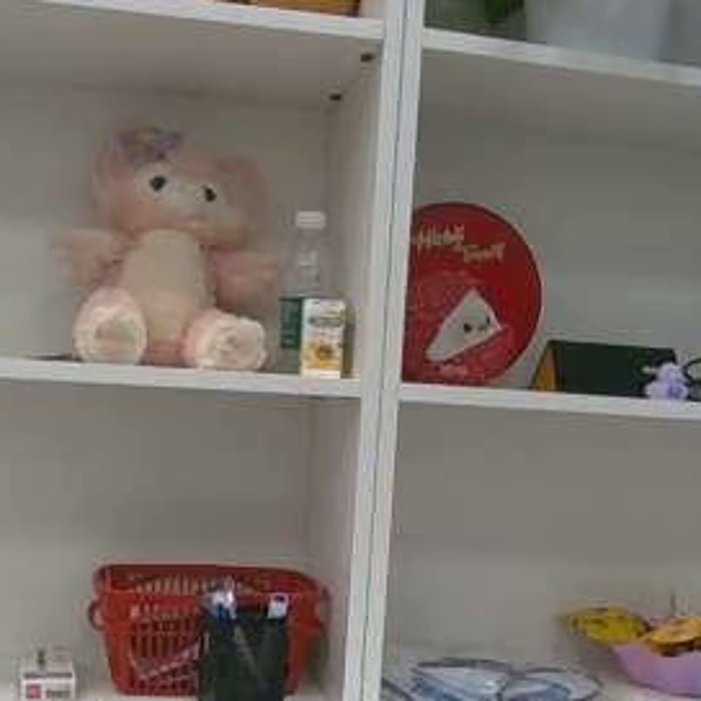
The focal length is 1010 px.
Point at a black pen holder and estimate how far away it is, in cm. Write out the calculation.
Location: (238, 679)
Opposite edges: (199, 667), (284, 673)
Span in the image = √((284 - 199)² + (673 - 667)²) = 85 px
True span ≈ 8.4 cm
Distance from the camera = focal length × true span / span in the image = 1010 × 8.4 / 85 = 99.8 cm
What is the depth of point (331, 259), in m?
1.149
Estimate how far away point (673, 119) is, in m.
1.149
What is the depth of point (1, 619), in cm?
119.9
